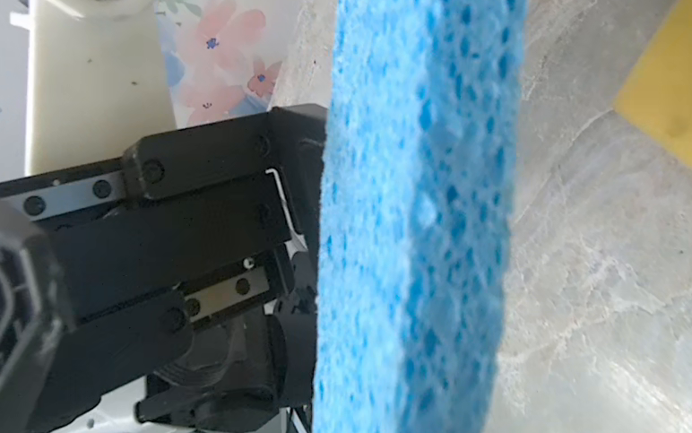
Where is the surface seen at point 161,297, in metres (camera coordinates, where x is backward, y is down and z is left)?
(-0.203, 0.022, 0.057)

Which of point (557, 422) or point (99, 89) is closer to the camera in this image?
point (99, 89)

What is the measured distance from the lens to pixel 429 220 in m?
0.074

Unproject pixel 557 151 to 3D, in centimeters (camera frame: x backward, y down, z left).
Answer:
(-34.4, -3.7, -12.6)

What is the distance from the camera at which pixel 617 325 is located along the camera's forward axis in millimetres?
307

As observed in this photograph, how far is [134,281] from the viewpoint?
0.676 ft

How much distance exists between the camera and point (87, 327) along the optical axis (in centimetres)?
19.1

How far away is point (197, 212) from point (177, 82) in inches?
18.55

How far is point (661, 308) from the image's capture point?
0.289 metres

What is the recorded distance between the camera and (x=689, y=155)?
26.0 centimetres

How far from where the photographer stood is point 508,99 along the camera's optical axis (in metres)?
0.075

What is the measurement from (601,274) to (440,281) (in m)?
0.273

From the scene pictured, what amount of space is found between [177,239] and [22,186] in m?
0.049

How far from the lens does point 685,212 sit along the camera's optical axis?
0.918 feet

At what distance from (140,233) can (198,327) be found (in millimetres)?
38

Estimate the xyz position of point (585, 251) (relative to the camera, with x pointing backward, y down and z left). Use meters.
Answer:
(-0.326, 0.018, -0.133)

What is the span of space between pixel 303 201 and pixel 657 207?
0.185m

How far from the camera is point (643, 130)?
0.922 ft
